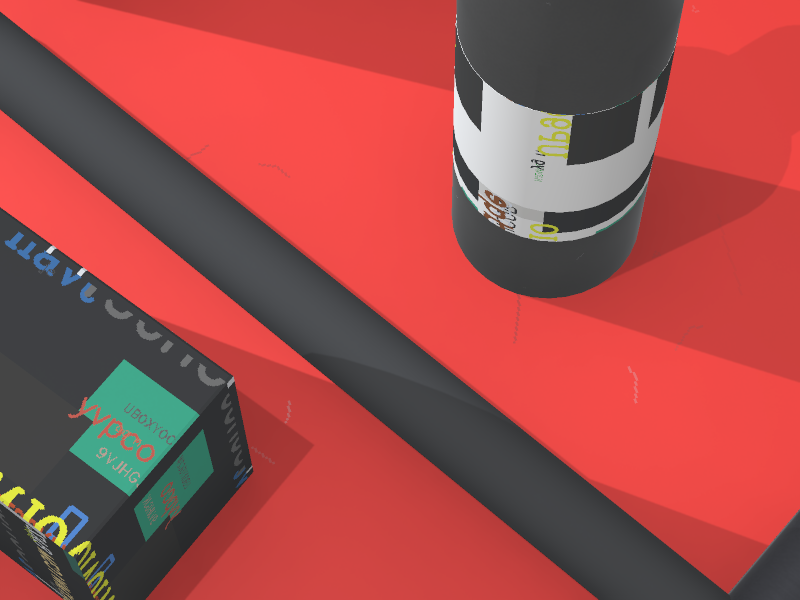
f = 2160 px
Of point (702, 260) and point (561, 90), is the latter farther from the camera? Return a boolean.
False
Let me know the depth of point (798, 292).
Measured from the camera, point (798, 292) is 67.4 cm away.
depth from camera for point (563, 179)
The estimated depth of point (563, 179) from the camera is 60.3 cm.
Please tell me the depth of point (173, 551) as seen from the camera.
Point (173, 551) is at a depth of 62.9 cm.
From point (563, 179), how far is point (702, 260)?
A straight line from point (563, 179) to point (702, 260) would be 9.4 cm long.
Estimate the distance that separates point (561, 90) and point (798, 292).
Between point (561, 90) and point (798, 292), the distance is 15.1 cm.
